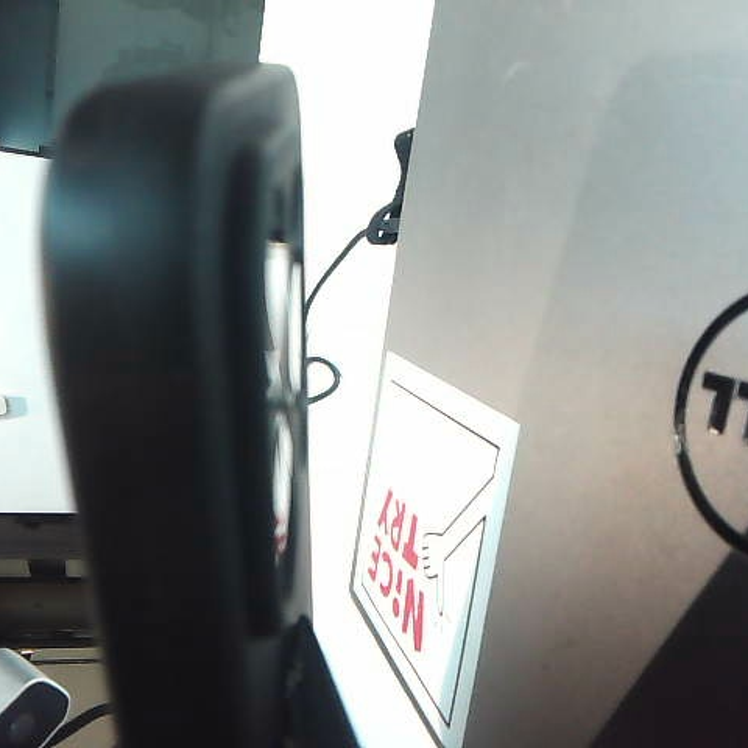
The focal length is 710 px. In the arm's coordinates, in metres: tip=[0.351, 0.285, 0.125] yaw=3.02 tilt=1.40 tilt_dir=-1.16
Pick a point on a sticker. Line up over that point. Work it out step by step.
Sticker: at (432, 532)
Going straight down, the gripper lands at: (676, 670)
Error right in the image ≈ -0.085 m
Error up in the image ≈ 0.042 m
Image right, in the arm's axes = (cos(yaw), sin(yaw)) = (cos(3.02), sin(3.02)) = (-0.993, 0.121)
Image up, in the arm's axes = (-sin(yaw), cos(yaw)) = (-0.121, -0.993)
Move = error right × image right + error up × image up = -0.085 × (-0.993, 0.121) + 0.042 × (-0.121, -0.993) = (0.079, -0.052) m
Target = tip + move = (0.351, 0.285) + (0.079, -0.052) = (0.430, 0.233) m
Length of the move = √(0.079² + (-0.052)²) = 0.095 m
Already lined up (within 0.02 m)? 0.095 ≥ 0.02, so no
